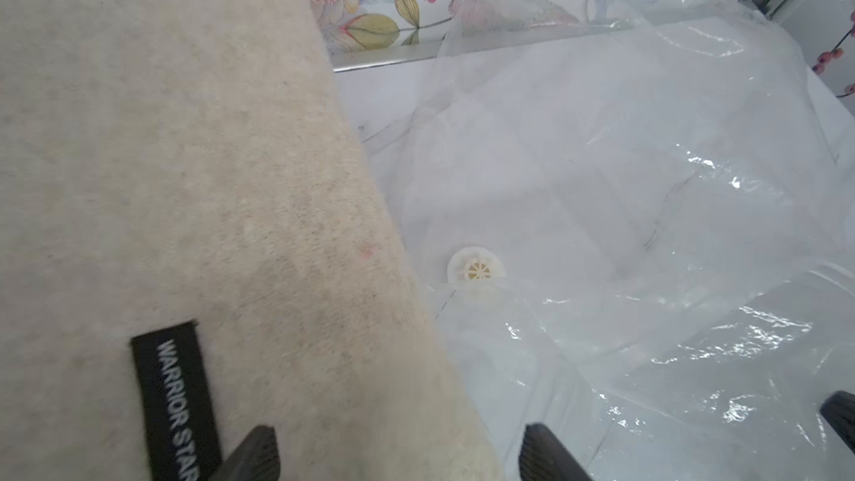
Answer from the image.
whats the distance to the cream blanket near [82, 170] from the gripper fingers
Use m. 0.151 m in a straight line.
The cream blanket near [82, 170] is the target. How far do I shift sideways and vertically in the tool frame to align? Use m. It's 0.122 m left and 0.035 m up in the gripper's frame.
